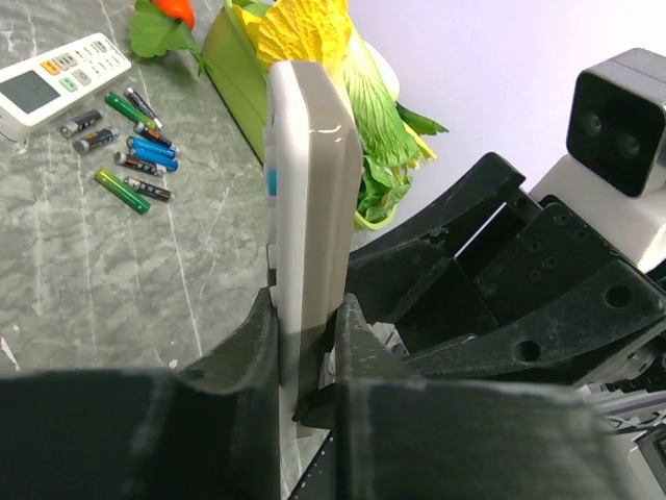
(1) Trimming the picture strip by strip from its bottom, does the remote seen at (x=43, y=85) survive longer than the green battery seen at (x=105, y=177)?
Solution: Yes
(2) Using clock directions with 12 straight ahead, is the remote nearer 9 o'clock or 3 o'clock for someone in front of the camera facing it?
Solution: 3 o'clock
